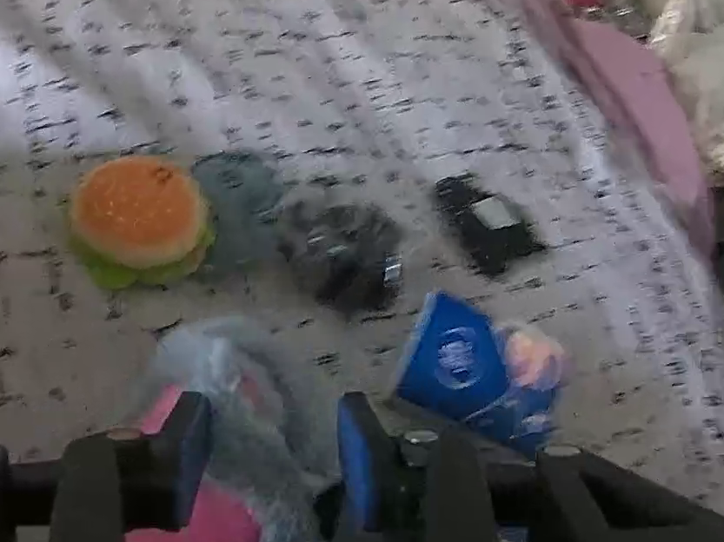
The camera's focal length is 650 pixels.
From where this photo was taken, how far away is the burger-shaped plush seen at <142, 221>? Roughly 9.8 inches
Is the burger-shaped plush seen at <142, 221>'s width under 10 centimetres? Yes
